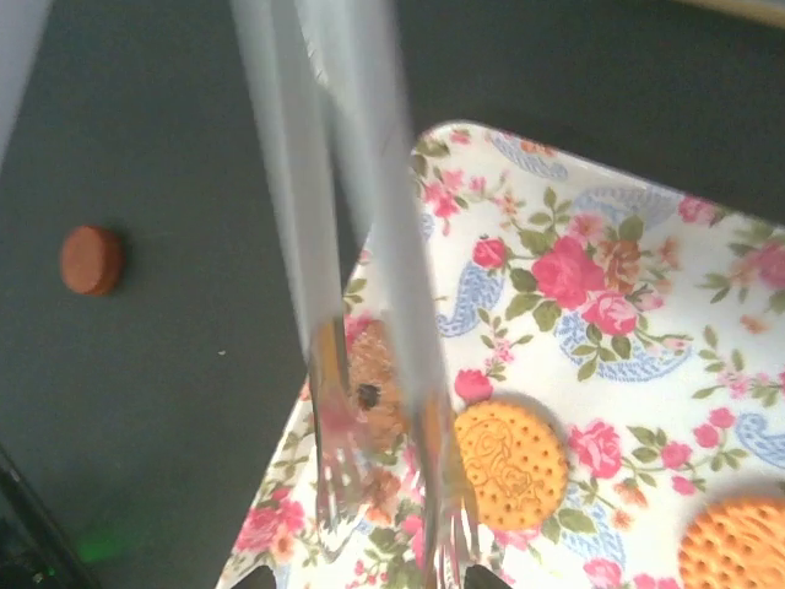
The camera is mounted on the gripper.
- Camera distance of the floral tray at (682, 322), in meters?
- 0.177 meters.
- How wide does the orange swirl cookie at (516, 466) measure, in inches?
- Looks like 1.5 inches.
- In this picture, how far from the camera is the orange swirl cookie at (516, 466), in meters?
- Somewhere near 0.197 meters.
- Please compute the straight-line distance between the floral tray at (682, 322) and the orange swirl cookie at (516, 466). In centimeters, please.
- About 7.7 centimeters.
